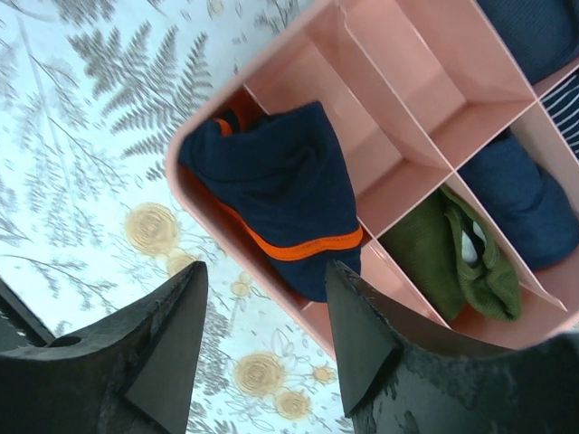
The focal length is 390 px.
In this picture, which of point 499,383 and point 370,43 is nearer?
point 499,383

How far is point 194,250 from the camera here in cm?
29.0

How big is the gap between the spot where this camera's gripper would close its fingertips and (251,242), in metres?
0.07

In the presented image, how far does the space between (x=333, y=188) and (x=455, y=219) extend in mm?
103

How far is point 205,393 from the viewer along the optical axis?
1.040 feet

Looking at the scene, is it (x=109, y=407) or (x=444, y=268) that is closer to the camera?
(x=109, y=407)

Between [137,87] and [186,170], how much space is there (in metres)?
0.10

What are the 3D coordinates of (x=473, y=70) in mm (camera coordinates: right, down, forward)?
(116, -93, 254)

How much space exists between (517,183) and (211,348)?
0.808 feet

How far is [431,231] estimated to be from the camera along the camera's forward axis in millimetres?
251

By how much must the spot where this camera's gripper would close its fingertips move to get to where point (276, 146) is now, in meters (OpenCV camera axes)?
(0.003, -0.050, 0.019)

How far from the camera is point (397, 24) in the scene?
0.27 meters

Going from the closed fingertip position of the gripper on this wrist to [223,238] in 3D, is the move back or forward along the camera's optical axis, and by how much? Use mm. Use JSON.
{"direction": "forward", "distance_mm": 53}

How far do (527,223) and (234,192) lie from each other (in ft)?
0.63

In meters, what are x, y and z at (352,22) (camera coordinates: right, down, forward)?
(0.042, -0.132, 0.268)

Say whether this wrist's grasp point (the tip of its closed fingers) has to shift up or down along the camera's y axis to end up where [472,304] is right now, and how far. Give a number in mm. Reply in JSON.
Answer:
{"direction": "down", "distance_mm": 35}

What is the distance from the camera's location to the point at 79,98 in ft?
0.84

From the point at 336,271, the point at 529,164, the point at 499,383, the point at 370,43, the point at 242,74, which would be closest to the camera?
the point at 499,383

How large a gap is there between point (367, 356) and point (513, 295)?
0.652ft

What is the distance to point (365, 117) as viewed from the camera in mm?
283

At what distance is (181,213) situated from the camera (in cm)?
28.2

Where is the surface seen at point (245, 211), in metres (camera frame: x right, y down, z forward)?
(-0.022, -0.003, 0.191)

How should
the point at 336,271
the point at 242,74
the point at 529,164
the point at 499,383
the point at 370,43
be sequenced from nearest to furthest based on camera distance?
the point at 499,383
the point at 336,271
the point at 242,74
the point at 529,164
the point at 370,43

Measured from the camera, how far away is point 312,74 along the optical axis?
0.27 m

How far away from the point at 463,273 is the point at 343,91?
0.14 meters

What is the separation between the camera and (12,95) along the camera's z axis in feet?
0.82

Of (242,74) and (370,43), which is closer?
(242,74)
